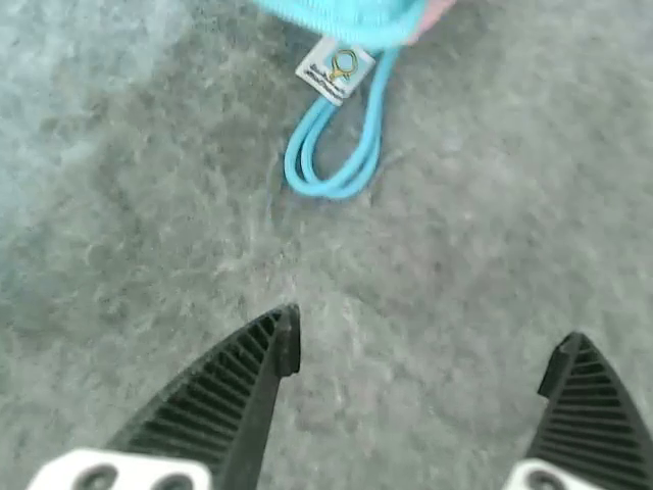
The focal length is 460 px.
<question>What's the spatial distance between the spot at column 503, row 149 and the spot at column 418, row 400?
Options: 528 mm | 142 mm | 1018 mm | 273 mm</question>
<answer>142 mm</answer>
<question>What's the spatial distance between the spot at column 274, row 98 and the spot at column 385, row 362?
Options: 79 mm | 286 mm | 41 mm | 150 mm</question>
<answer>150 mm</answer>
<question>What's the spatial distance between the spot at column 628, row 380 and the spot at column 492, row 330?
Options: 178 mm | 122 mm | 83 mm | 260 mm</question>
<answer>83 mm</answer>
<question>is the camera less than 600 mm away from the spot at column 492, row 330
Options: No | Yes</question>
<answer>Yes</answer>
